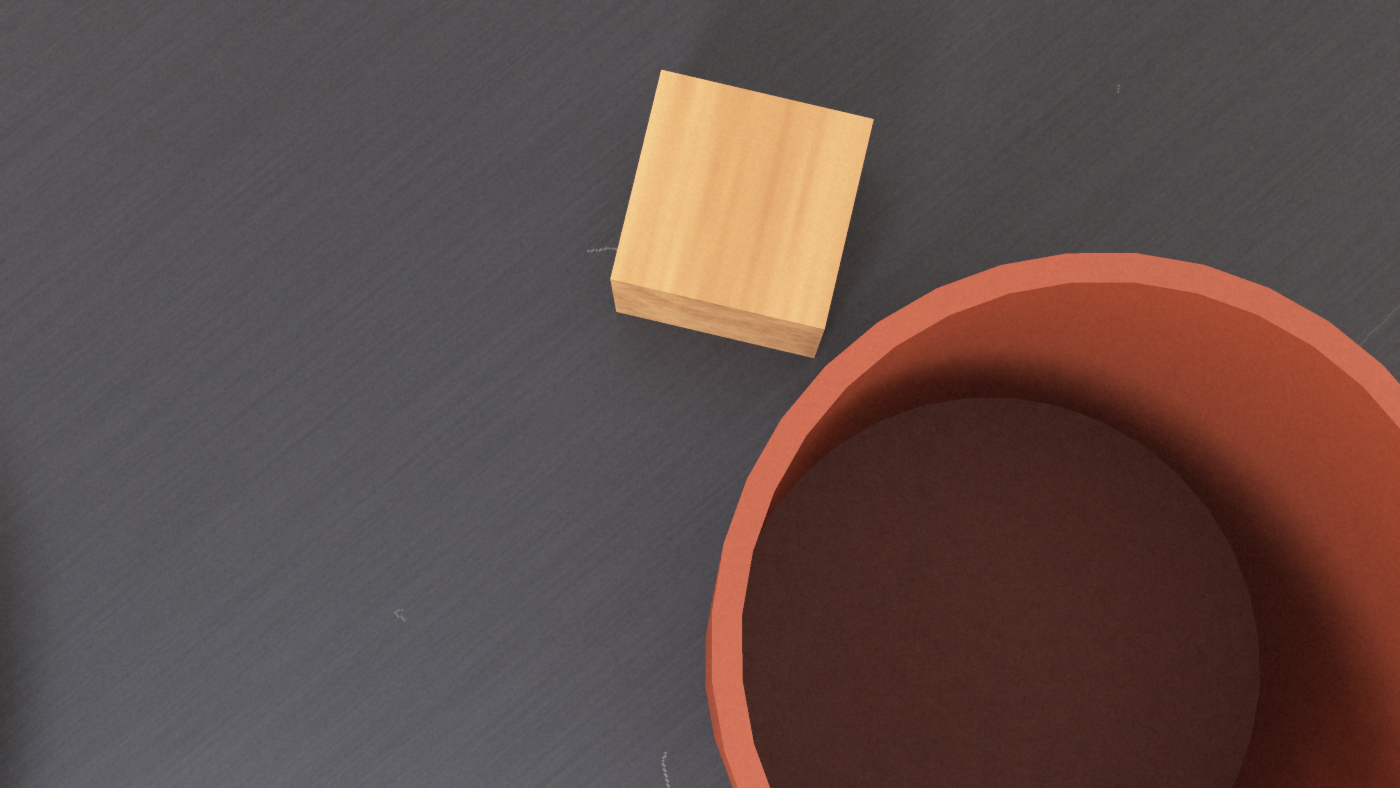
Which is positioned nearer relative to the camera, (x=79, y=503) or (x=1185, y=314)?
(x=1185, y=314)

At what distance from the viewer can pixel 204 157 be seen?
371 millimetres

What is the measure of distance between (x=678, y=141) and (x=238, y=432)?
0.251 feet

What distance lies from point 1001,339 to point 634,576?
0.083 metres

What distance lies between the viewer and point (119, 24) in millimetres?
373

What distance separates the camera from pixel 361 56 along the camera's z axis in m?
0.372

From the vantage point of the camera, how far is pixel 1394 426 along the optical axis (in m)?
0.263

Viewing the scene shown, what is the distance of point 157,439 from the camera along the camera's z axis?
366 mm

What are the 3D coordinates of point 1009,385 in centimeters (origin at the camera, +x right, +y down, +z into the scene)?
(4.1, -0.1, 34.9)

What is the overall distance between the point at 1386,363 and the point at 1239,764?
2.37 inches

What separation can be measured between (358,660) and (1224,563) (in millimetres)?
120

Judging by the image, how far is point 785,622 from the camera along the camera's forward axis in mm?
359

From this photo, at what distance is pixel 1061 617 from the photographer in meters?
0.359

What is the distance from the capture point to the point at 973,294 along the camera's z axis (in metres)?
0.263

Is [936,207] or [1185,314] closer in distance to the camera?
[1185,314]

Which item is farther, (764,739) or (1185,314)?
(764,739)

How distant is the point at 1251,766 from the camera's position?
351 mm

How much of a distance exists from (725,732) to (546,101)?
0.138m

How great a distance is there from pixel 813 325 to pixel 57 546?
0.111 m

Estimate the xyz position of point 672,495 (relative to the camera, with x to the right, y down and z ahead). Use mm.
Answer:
(-4, 14, 365)

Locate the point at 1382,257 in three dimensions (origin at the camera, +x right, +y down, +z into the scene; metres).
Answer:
(0.096, -0.019, 0.370)
